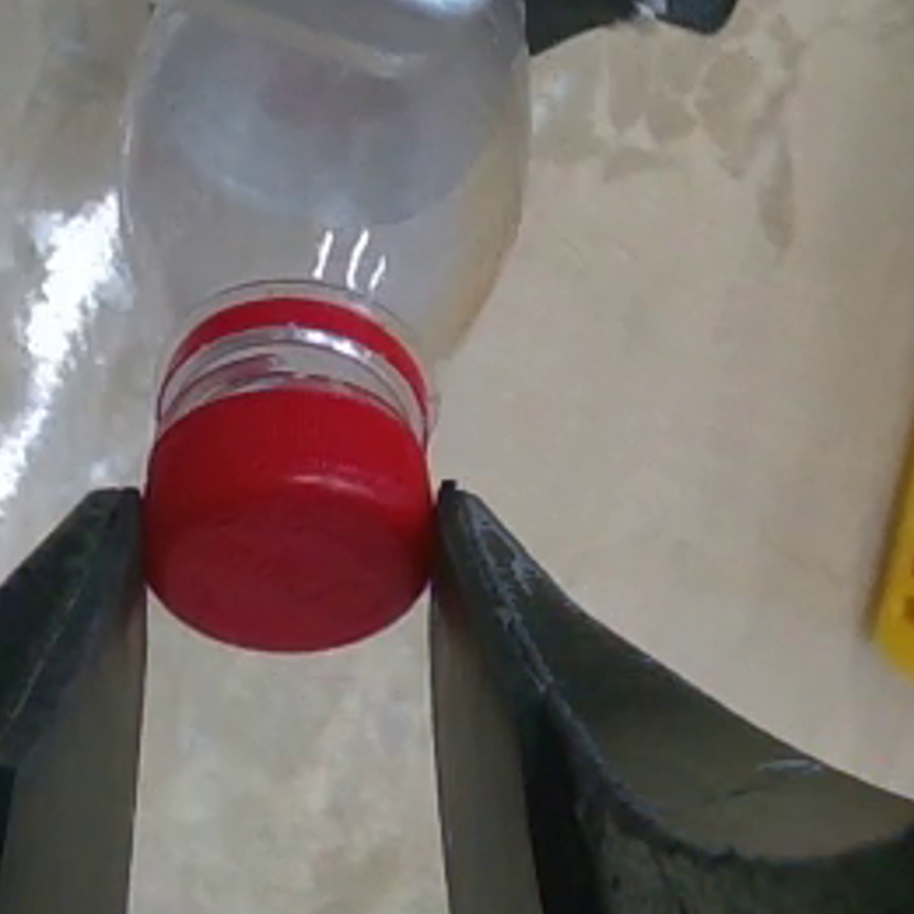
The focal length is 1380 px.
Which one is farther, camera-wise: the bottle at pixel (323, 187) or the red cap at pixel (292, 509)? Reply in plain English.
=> The bottle is deeper.
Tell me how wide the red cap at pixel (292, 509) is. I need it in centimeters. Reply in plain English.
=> Looks like 2.9 centimetres.
